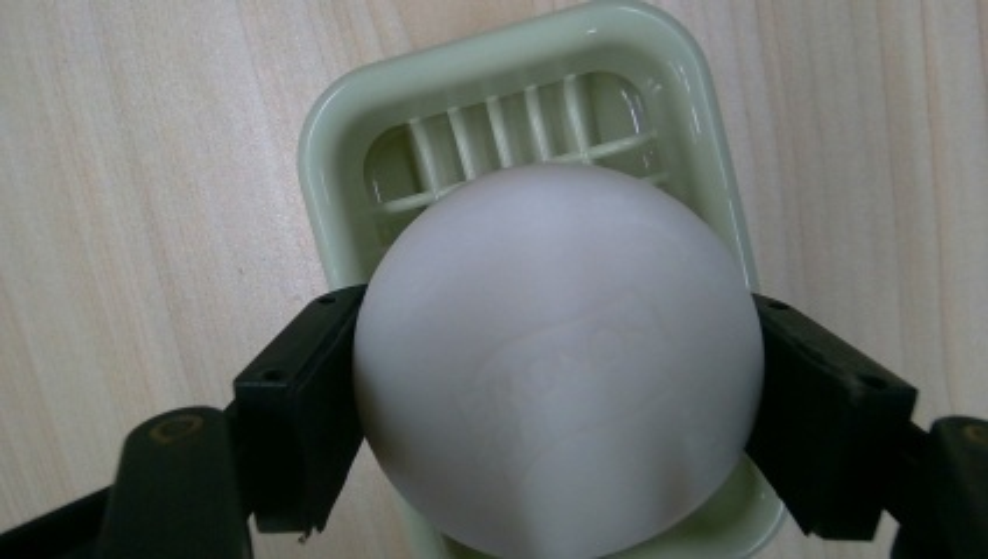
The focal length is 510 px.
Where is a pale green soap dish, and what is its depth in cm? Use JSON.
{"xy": [579, 87], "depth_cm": 10.7}
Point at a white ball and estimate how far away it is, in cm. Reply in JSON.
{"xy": [558, 350], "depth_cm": 6.6}
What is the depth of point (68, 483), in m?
0.144
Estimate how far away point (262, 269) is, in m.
0.137
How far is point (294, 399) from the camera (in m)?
0.063
